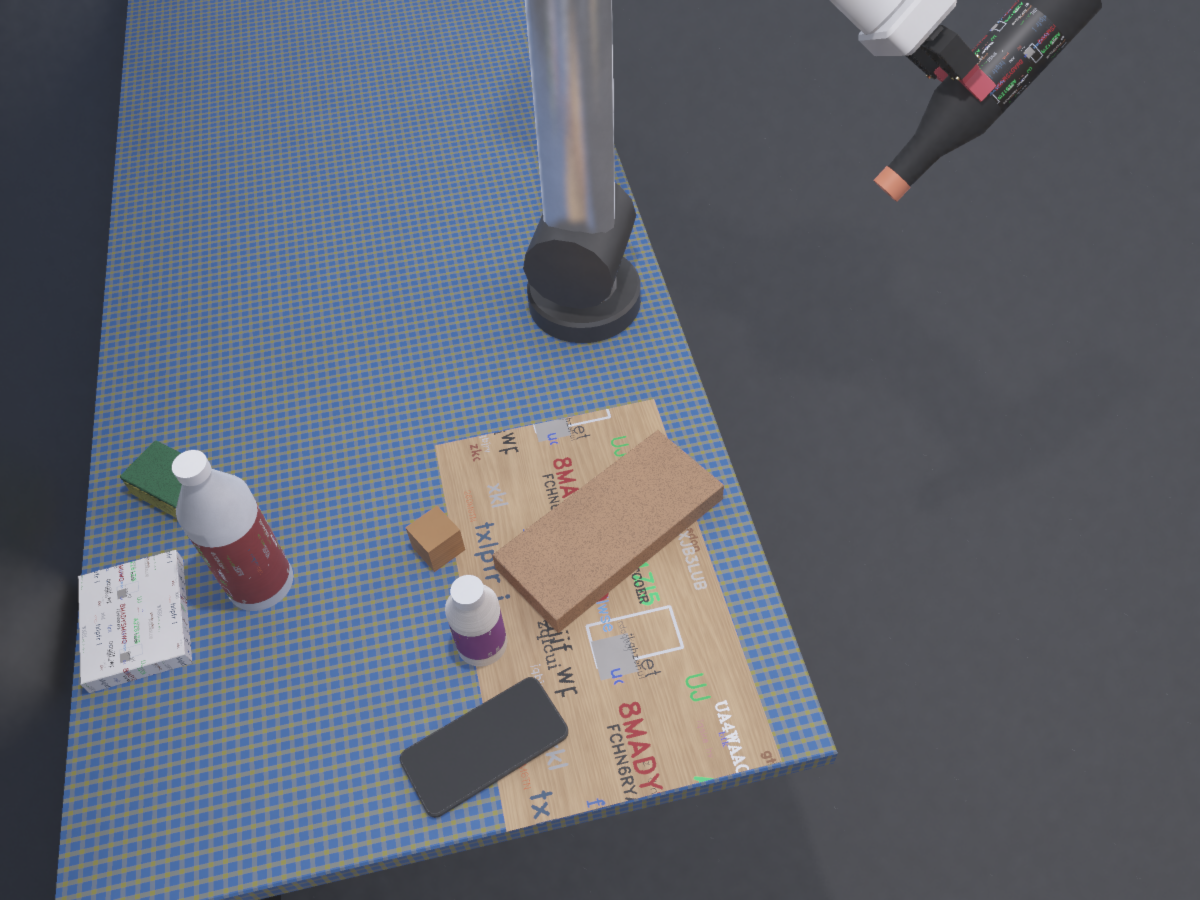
[request] Camera distance of the box at (607,529)?
A. 1524 mm B. 773 mm C. 1085 mm
[reply] C. 1085 mm
[request] How far do you reckon the bottle at (1010,73) is from pixel (215,95)?
A. 1181 mm B. 1791 mm
[reply] A. 1181 mm
[request] Measure the straight-line distance from the box at (607,529) to pixel (185,607).
A. 240 mm B. 438 mm
[reply] B. 438 mm
[request] Which object has the greater depth, pixel (539,535) or the bottle at (1010,73)?
A. pixel (539,535) B. the bottle at (1010,73)
[reply] A. pixel (539,535)
[request] How far do you reckon the phone at (483,746) is from pixel (467,212)?
A. 750 mm B. 318 mm C. 489 mm
[reply] A. 750 mm
[request] Measure pixel (635,245) to pixel (595,503), straight line.
A. 425 mm B. 210 mm
[reply] A. 425 mm
[request] For the phone at (483,746) and pixel (467,212), which is farther from the camera?
A. pixel (467,212) B. the phone at (483,746)
[reply] A. pixel (467,212)
[request] What's the distance to pixel (215,95) from the camera position?
A. 1601 mm B. 2243 mm
[reply] A. 1601 mm
